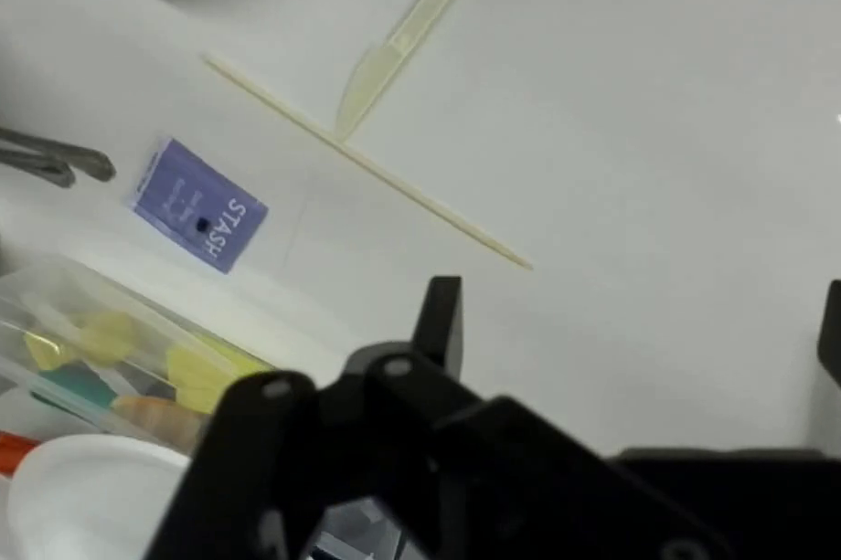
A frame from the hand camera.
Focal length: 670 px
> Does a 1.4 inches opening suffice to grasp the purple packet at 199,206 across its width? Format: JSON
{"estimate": false}
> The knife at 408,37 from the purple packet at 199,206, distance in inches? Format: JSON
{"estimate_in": 7.2}
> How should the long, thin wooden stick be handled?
Grip it gently near its middle and avoid bending it, as it could snap.
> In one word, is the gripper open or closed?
Open
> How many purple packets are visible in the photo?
One packet
